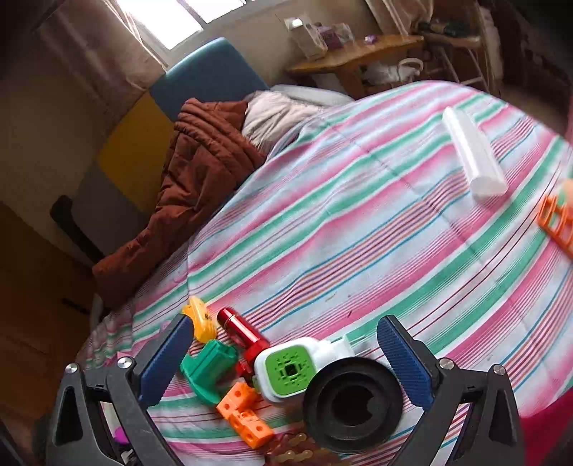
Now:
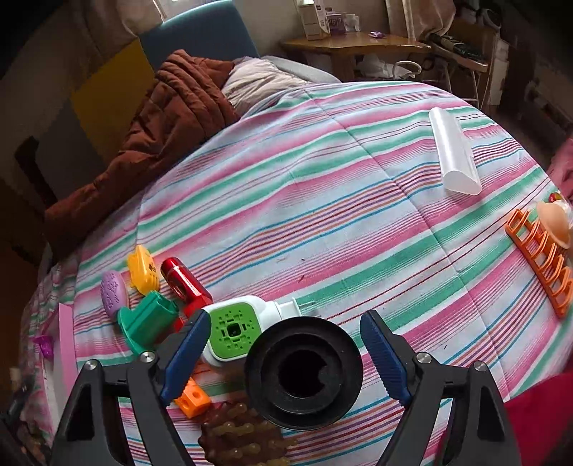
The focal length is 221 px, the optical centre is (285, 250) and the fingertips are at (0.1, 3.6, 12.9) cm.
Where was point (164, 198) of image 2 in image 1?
[210, 248]
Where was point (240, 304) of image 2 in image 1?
[295, 347]
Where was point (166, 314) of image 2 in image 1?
[227, 359]
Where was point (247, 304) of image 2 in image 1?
[301, 346]
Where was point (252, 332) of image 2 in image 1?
[308, 371]
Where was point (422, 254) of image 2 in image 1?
[460, 270]
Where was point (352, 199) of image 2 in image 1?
[388, 226]
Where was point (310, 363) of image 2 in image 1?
[360, 397]
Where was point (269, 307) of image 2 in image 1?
[322, 347]
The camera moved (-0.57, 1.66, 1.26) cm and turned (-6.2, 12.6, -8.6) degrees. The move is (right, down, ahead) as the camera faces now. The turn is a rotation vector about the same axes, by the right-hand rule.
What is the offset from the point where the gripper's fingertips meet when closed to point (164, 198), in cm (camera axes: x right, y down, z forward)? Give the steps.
Same point in image 1: (210, 248)
Lens distortion: too large to triangulate
Depth by eye ~ 28.4 cm
Right of the camera ~ -17.8 cm
Down from the camera ~ -7.7 cm
Offset = (right, down, depth) - fingertips = (-17.8, -7.7, 28.4) - (0.1, 3.6, 12.9) = (-17.9, -11.3, 15.5) cm
Between the fingers? no
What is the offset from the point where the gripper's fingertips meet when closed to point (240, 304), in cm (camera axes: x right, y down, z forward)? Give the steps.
Same point in image 1: (295, 347)
Lens distortion: too large to triangulate
Depth by eye ~ 14.4 cm
Right of the camera ~ -3.0 cm
Down from the camera ~ 3.7 cm
Offset = (right, down, depth) - fingertips = (-3.0, 3.7, 14.4) - (0.1, 3.6, 12.9) = (-3.1, 0.1, 1.5) cm
Between the fingers? maybe
